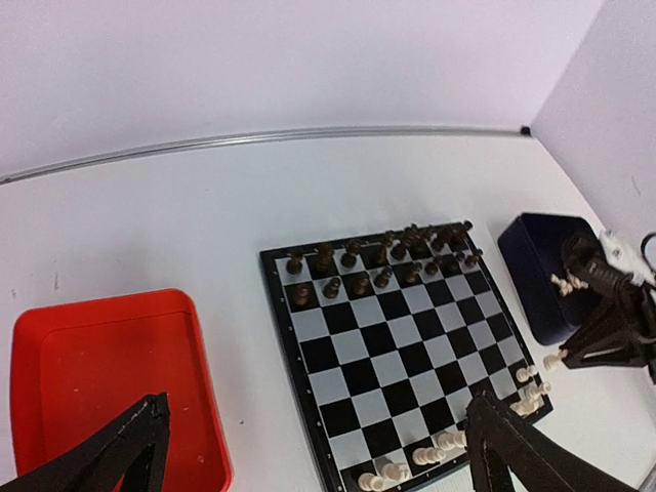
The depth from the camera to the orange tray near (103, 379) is 27.5 centimeters.
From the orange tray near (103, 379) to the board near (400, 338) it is 30.3 centimeters.
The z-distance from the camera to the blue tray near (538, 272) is 39.1 centimeters.
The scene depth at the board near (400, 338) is 34.4 centimeters.
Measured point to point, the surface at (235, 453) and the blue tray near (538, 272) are 41.1 centimeters apart.
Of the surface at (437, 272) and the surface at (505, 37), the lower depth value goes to the surface at (437, 272).
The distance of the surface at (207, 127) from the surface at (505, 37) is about 55.6 centimeters.
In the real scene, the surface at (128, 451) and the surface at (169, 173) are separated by 42.9 centimeters, point to point.
